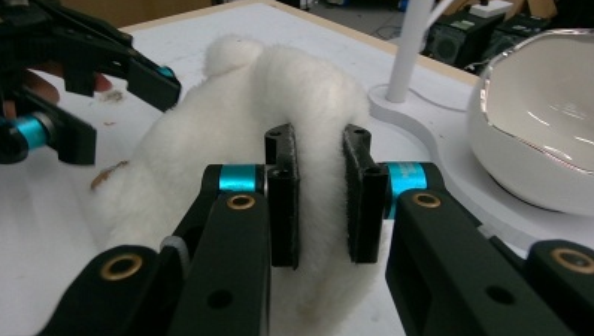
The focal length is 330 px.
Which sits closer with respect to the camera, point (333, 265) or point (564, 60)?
point (333, 265)

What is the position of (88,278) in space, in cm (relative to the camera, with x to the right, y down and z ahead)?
(-3.7, 1.9, 5.6)

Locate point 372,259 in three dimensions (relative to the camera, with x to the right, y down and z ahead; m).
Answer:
(0.021, 0.026, 0.093)

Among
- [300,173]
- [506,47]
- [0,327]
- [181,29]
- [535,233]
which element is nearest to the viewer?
[300,173]

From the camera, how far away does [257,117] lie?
131 mm

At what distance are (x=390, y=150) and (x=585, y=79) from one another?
5.69 inches

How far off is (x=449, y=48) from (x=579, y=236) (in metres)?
1.40

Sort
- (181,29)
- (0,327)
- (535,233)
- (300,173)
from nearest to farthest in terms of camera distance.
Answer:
(300,173) → (0,327) → (535,233) → (181,29)

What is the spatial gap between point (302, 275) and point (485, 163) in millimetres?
191

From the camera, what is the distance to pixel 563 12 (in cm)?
206.2

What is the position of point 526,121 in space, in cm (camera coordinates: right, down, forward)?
(17.5, -3.5, 25.1)

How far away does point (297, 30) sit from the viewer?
0.51m

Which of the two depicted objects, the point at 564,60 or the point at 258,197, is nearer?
the point at 258,197

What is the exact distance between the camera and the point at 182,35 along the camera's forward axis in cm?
49.4

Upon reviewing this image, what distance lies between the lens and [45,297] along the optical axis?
18.9cm

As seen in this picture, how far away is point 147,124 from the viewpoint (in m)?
0.32

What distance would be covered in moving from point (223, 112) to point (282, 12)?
50.5cm

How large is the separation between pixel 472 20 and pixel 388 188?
64.60 inches

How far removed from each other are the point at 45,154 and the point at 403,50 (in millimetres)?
339

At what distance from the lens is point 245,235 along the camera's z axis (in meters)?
0.07

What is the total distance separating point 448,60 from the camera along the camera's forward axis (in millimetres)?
1437

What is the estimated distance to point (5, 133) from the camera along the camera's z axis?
0.14 metres

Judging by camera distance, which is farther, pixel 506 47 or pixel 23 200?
pixel 506 47
